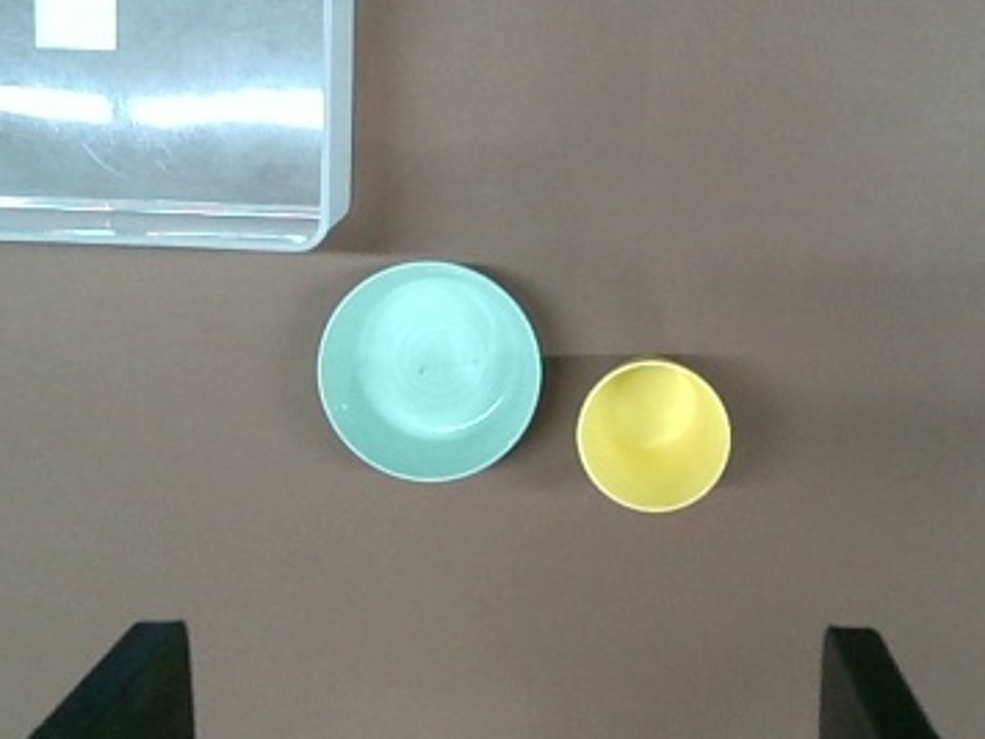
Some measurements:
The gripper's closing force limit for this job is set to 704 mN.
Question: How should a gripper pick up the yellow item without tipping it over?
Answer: Grip it gently by its rim or sides and lift it straight up.

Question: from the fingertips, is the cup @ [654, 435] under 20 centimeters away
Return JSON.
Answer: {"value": false}

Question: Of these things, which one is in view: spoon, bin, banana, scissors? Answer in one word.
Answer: Bin

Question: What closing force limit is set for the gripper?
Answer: 704 mN

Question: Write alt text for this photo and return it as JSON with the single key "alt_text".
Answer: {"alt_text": "Top-down view of round dishes and part of a clear plastic bin on a brown surface"}

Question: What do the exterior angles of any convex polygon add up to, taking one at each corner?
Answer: They always add up to 360 degrees.

